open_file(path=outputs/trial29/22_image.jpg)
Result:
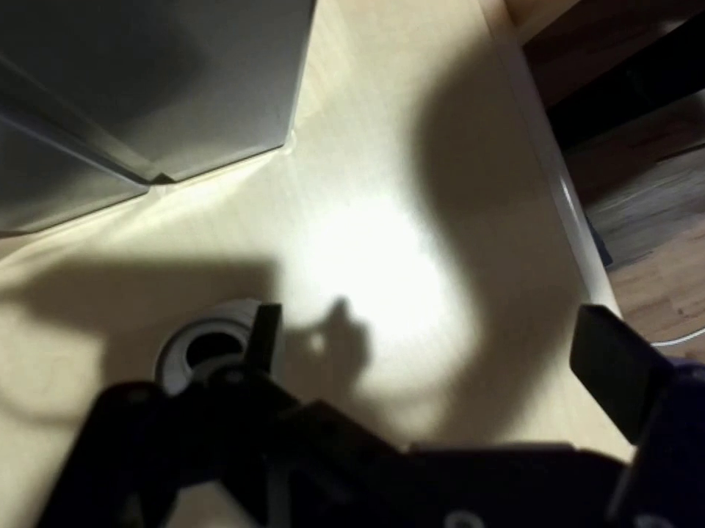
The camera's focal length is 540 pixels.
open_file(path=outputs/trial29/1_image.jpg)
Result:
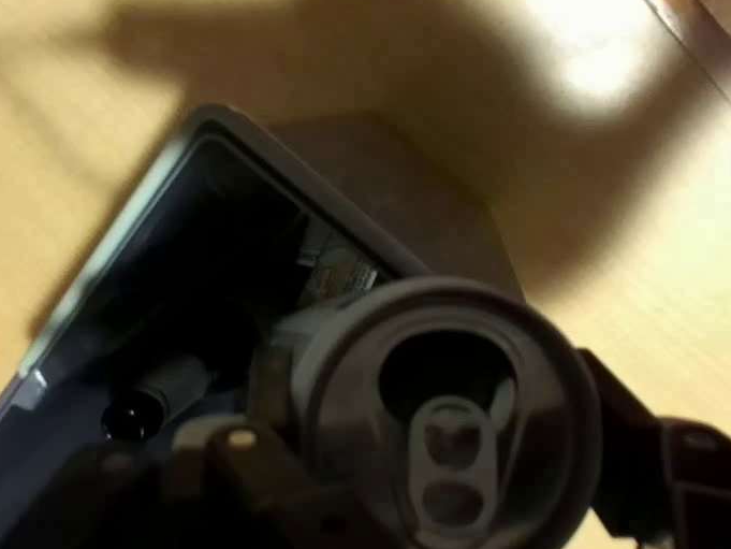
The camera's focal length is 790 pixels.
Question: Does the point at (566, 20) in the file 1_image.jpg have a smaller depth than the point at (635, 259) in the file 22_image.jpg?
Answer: Yes.

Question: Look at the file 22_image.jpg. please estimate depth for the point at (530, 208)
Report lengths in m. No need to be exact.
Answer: ~0.40 m.

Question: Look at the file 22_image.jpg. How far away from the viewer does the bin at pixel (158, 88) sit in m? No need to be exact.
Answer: ~0.19 m.

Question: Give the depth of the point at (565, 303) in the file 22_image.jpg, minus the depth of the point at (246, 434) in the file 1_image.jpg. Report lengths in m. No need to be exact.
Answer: 0.28 m.

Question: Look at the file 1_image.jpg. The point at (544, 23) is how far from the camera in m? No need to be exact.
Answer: ~0.54 m.

